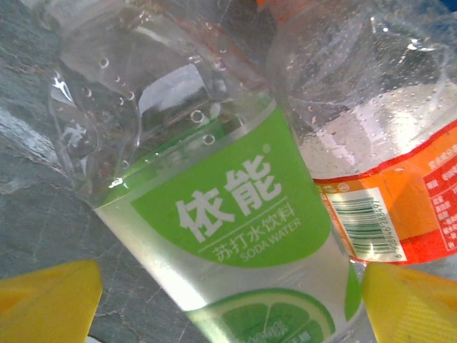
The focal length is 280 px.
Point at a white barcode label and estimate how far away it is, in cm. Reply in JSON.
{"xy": [360, 210], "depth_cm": 8.7}
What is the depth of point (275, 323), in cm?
8.0
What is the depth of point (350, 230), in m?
0.095
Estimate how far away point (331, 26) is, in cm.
7.3
